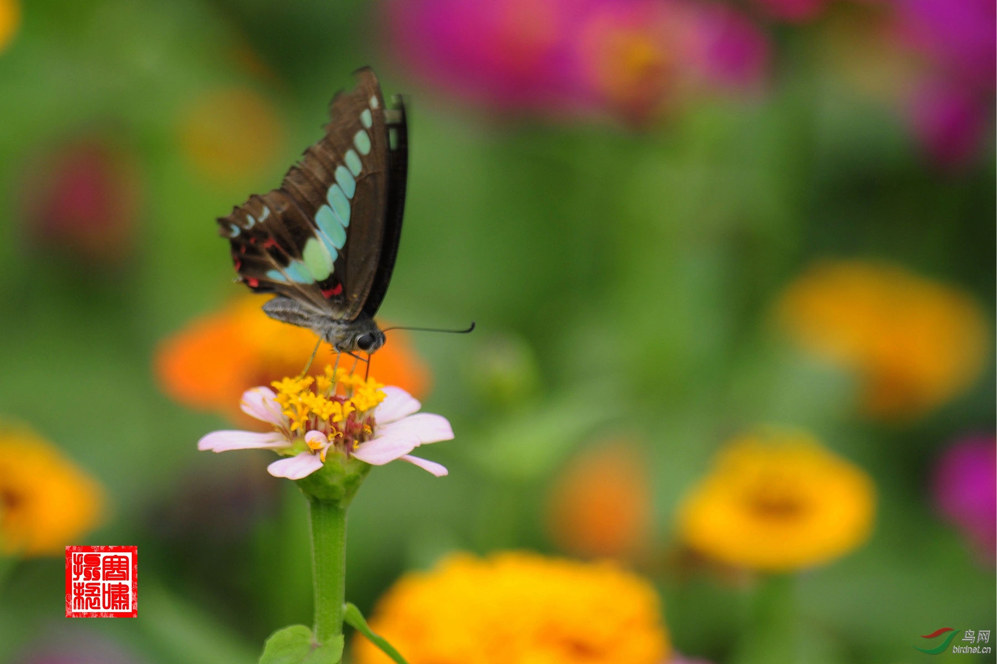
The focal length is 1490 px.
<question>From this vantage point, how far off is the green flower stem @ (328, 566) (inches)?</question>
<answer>roughly 8.8 inches</answer>
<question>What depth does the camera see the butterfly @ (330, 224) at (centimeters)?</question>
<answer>roughly 30.5 centimeters</answer>
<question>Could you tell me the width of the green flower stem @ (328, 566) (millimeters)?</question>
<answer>roughly 5 millimeters</answer>
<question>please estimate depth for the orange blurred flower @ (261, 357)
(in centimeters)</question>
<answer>roughly 33.9 centimeters</answer>
